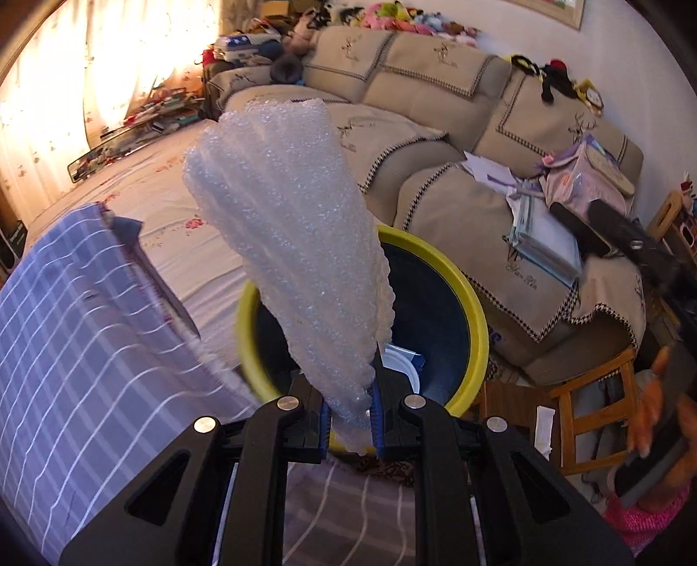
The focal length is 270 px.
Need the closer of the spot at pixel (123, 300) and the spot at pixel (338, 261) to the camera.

the spot at pixel (338, 261)

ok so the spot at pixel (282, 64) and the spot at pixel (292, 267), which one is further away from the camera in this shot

the spot at pixel (282, 64)

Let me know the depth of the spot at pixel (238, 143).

approximately 66 mm

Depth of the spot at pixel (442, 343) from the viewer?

approximately 296 mm

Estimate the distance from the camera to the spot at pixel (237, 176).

approximately 65 mm

